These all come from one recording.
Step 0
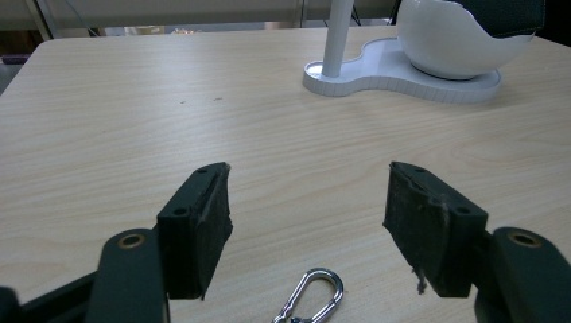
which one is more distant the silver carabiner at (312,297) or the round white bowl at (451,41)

It would be the round white bowl.

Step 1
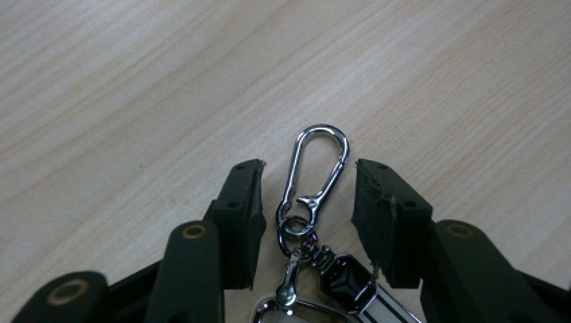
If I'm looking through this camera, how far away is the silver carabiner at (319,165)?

Estimated at 12.1 cm.

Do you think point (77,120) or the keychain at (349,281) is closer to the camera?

The keychain at (349,281) is the nearer one.

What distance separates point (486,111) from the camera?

12.3 cm or so.

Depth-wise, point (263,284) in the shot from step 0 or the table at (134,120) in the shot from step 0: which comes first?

point (263,284) in the shot from step 0

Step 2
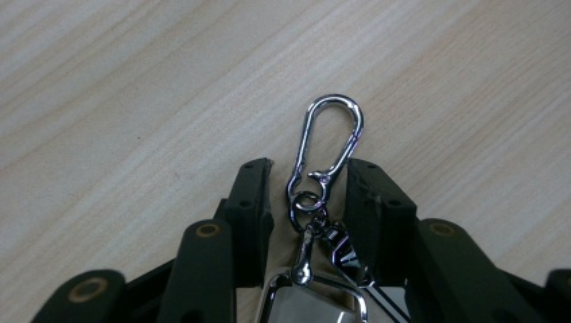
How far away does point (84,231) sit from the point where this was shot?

11.1 cm or so.

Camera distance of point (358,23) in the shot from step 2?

It's roughly 11.8 cm from the lens.

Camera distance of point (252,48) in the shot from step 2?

11.7 cm or so.

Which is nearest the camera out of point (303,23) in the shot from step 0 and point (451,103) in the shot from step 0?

Point (451,103) in the shot from step 0.

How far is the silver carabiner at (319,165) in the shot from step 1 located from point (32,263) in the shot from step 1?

Around 12.2 cm.

